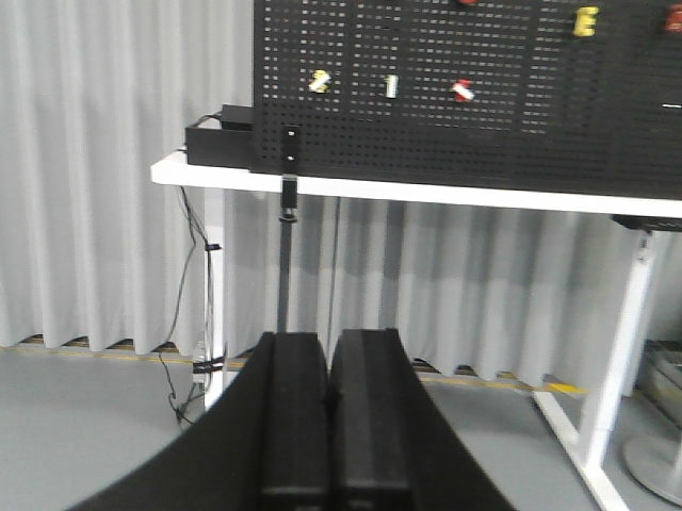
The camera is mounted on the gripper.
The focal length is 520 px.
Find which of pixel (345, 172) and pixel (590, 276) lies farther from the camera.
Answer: pixel (590, 276)
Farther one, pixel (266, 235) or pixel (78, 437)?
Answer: pixel (266, 235)
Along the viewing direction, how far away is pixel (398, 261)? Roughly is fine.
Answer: 6 feet
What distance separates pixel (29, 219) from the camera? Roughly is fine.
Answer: 6 feet
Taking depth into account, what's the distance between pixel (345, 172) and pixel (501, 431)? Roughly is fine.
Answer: 4 feet
